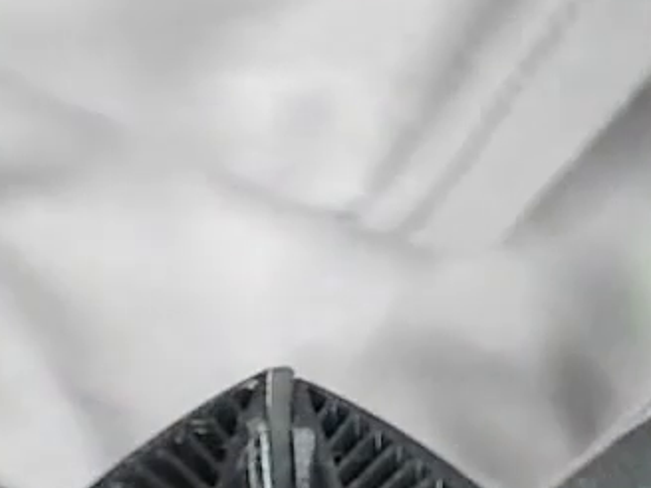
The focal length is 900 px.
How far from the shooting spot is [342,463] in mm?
111

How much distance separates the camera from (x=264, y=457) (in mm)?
120

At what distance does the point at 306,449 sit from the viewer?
118 mm

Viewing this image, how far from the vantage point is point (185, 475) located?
0.11m

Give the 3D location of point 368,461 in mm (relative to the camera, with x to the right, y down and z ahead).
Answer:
(5, 27, 112)

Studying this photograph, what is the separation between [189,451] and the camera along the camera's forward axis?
113mm

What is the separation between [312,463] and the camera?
118 mm

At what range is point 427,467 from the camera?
0.11 metres

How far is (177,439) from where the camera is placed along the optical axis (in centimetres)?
11.5

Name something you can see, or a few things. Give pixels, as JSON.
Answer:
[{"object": "grey shirt", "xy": [149, 108]}]
